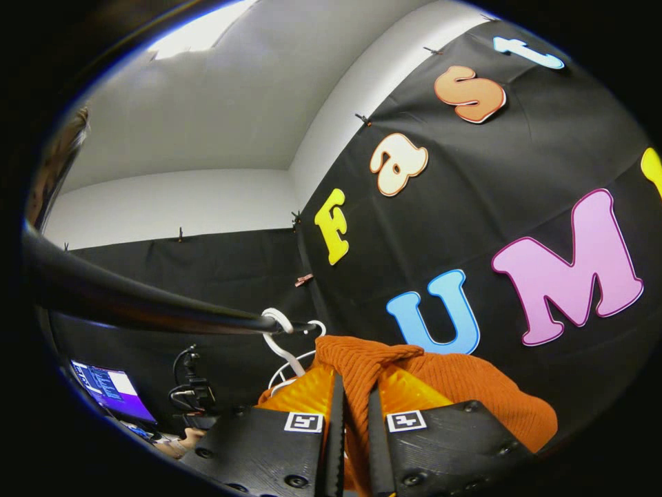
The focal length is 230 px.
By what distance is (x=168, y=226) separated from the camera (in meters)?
1.578

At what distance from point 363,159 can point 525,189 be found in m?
0.607

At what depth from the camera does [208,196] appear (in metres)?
1.901

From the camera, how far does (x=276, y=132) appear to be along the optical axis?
1.931 meters

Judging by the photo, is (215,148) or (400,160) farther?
(215,148)

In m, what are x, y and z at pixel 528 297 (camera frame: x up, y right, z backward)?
(-0.114, 0.411, -0.313)

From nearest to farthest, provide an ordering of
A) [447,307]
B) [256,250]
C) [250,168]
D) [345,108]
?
1. [447,307]
2. [256,250]
3. [345,108]
4. [250,168]

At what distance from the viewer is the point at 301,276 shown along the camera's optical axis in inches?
45.31

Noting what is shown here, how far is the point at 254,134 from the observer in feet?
6.194

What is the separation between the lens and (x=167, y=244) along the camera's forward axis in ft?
3.152

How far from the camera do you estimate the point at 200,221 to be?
1722mm

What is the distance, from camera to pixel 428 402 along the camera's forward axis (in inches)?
2.62

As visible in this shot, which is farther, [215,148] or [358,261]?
[215,148]

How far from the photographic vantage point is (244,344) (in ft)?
3.004

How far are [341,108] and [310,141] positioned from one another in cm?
54.5

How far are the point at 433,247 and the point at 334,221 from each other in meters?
0.498

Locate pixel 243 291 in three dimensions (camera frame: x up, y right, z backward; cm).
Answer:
(-23.5, -43.5, -100.6)

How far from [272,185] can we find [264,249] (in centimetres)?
131.9

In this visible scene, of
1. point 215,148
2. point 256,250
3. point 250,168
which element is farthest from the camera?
point 250,168

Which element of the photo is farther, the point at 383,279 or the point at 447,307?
the point at 383,279

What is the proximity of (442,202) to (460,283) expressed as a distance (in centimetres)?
24.2

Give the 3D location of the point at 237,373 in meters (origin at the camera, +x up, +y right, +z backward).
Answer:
(-0.652, -0.458, -0.816)

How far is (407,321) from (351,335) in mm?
327
